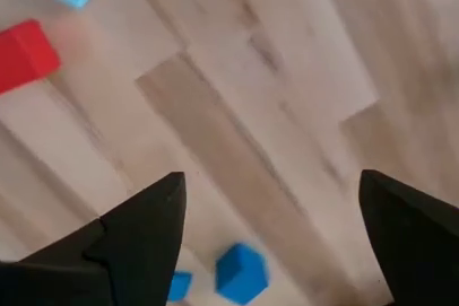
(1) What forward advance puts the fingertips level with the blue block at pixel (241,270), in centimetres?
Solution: 12.8 centimetres
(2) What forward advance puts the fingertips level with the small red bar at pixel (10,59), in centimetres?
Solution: 9.7 centimetres
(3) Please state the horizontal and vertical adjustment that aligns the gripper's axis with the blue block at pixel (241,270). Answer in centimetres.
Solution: 1.2 centimetres to the left, 14.9 centimetres down
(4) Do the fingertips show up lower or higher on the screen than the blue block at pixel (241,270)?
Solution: higher
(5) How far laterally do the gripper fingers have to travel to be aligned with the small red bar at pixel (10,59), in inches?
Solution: 5.3 inches to the left
